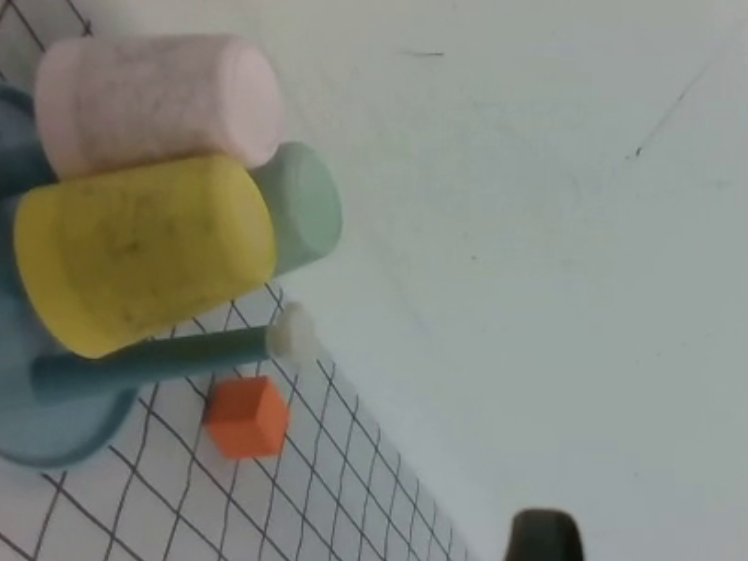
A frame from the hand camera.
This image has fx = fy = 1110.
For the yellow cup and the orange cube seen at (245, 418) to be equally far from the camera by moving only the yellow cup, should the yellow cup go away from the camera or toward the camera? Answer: away from the camera
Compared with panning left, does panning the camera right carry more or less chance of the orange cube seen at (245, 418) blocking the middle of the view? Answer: less
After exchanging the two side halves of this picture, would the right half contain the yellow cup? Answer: yes
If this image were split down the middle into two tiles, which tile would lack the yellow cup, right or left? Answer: right
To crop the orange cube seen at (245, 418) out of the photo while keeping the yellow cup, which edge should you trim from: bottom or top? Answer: bottom
